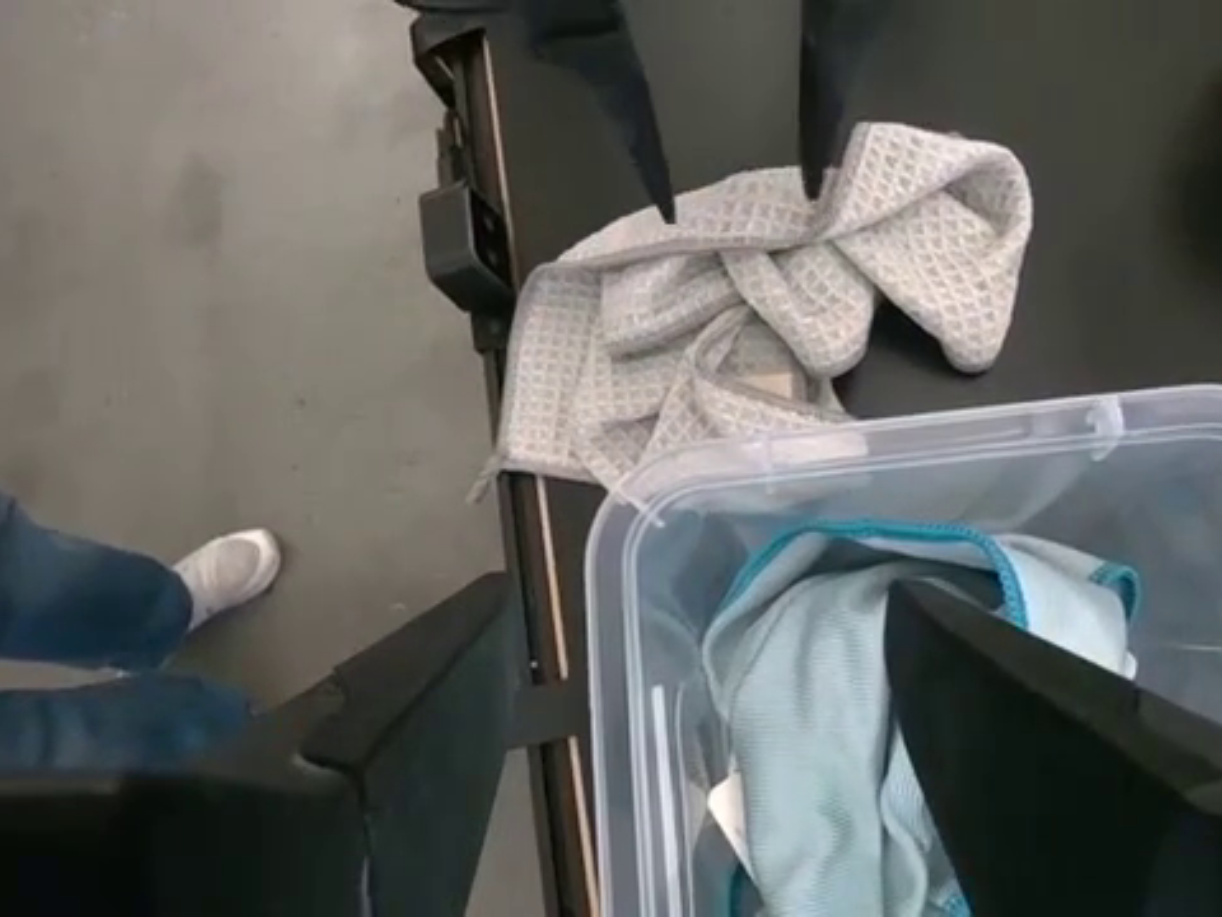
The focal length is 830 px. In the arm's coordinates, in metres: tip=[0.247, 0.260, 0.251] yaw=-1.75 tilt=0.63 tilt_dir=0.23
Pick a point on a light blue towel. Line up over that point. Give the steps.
Light blue towel: at (833, 689)
Where the gripper would land: (805, 628)
Offset right in the image ≈ 0.007 m
Offset up in the image ≈ -0.017 m
Image right, in the arm's axes = (cos(yaw), sin(yaw)) = (cos(-1.75), sin(-1.75)) = (-0.178, -0.984)
Image up, in the arm's axes = (-sin(yaw), cos(yaw)) = (0.984, -0.178)
Move = offset right × image right + offset up × image up = 0.007 × (-0.178, -0.984) + (-0.017) × (0.984, -0.178) = (-0.018, -0.004) m
Target = tip + move = (0.247, 0.260) + (-0.018, -0.004) = (0.229, 0.256) m
Distance to move = √((-0.018)² + (-0.004)²) = 0.018 m
Lined up before moving (within 0.02 m)? 0.018 < 0.02, so yes
